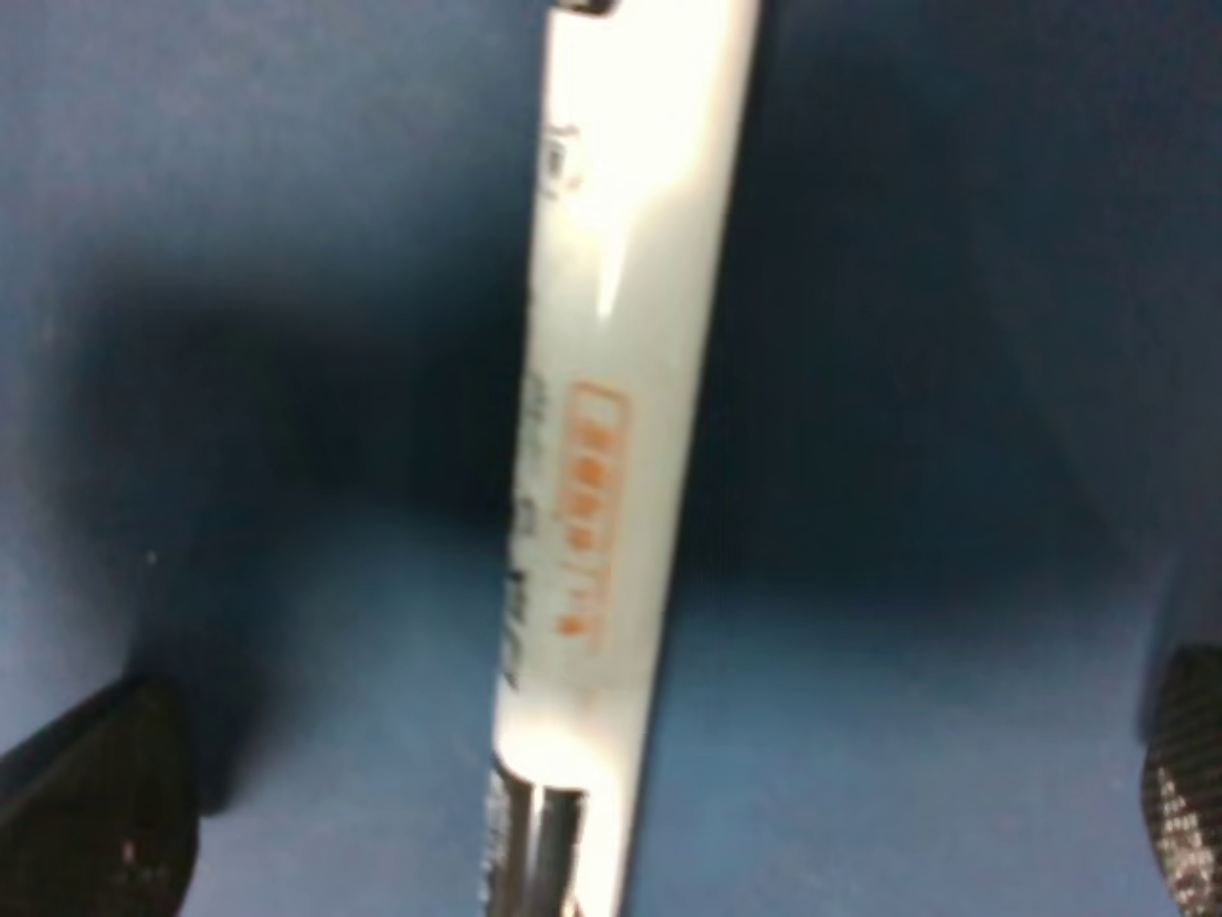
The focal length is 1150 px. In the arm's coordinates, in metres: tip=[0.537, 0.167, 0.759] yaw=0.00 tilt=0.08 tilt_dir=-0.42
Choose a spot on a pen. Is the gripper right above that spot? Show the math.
Pen: pixel (646, 75)
Spot straight below the gripper: (652, 747)
Error right in the image: about -0.001 m
Error up in the image: about 0.069 m
Image right, in the arm's axes = (cos(yaw), sin(yaw)) = (cos(0.00), sin(0.00)) = (1.000, 0.000)
Image up, in the arm's axes = (-sin(yaw), cos(yaw)) = (0.000, 1.000)
Move = error right * image right + error up * image up = -0.001 * (1.000, 0.000) + 0.069 * (0.000, 1.000) = (-0.001, 0.069) m
Goal = tip + move = (0.537, 0.167) + (-0.001, 0.069) = (0.536, 0.236) m
Length of the move = sqrt((-0.001)^2 + 0.069^2) = 0.069 m
Lined up (within 0.02 m)? 0.069 >= 0.02, so no
